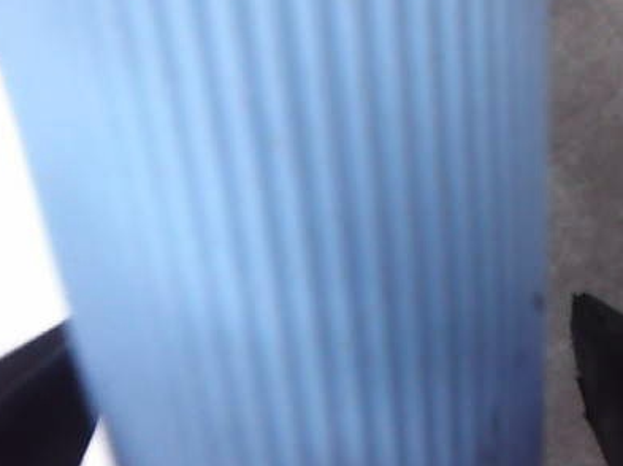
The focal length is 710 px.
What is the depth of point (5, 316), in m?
0.340
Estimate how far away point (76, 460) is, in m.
0.109
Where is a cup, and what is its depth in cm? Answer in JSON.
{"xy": [284, 184], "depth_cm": 6.8}
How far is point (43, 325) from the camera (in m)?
0.333
